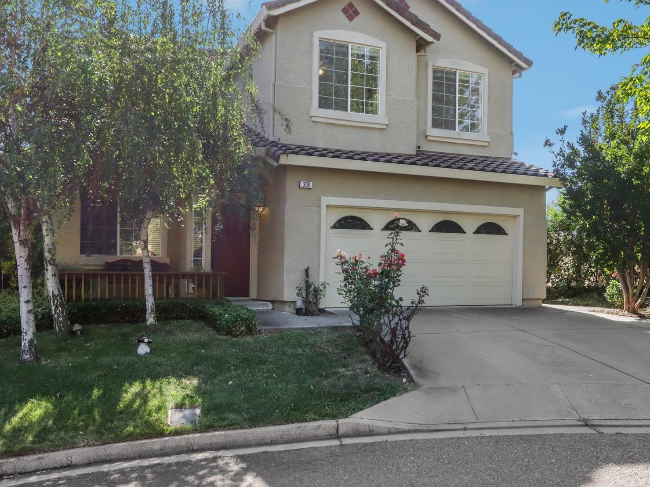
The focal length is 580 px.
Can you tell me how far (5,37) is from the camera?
259 inches

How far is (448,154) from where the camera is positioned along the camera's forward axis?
13.1 meters

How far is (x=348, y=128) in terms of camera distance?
12.0m

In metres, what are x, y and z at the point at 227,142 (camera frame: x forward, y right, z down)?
(8.16, -1.40, -1.46)

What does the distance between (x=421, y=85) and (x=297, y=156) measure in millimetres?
4288

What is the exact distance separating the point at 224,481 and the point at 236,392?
181cm

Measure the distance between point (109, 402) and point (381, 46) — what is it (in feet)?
30.4

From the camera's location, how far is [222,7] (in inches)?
316

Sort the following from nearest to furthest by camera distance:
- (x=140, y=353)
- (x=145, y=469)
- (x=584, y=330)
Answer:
(x=145, y=469) → (x=140, y=353) → (x=584, y=330)

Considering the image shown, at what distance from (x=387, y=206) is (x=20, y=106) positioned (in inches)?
283

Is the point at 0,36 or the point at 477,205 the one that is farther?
the point at 477,205

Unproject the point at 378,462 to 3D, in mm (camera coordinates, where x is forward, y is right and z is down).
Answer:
(5102, 454, 1896)

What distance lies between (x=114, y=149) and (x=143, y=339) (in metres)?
2.72

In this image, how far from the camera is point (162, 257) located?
40.2ft

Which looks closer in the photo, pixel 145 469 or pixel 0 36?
pixel 145 469

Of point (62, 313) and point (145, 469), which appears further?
point (62, 313)

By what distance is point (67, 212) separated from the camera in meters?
7.65

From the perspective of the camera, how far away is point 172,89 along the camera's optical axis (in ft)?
22.4

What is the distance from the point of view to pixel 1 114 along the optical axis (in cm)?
633

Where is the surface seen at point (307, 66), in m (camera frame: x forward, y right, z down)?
(11.68, -0.36, -3.64)

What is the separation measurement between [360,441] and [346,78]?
839 centimetres

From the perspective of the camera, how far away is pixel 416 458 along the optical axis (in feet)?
17.0

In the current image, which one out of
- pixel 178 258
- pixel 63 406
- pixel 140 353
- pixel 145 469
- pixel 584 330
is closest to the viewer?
pixel 145 469
